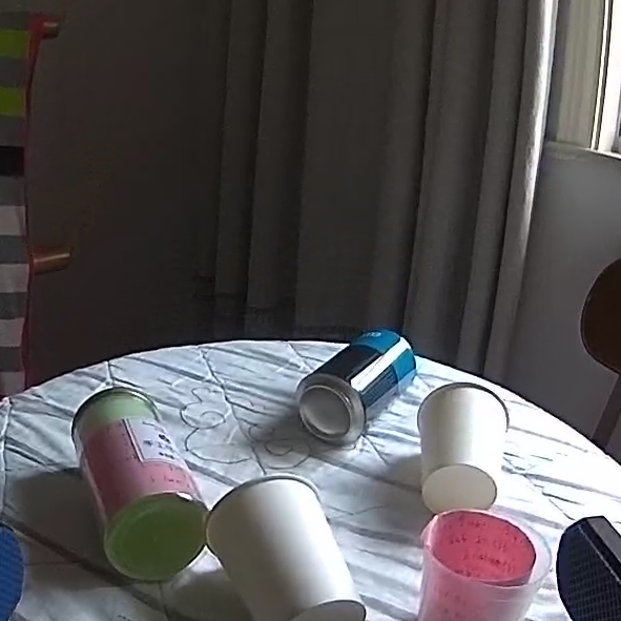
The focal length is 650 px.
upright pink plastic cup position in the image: (476,601)
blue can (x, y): (355,383)
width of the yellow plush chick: yellow plush chick not visible
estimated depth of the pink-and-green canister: 34.5 cm
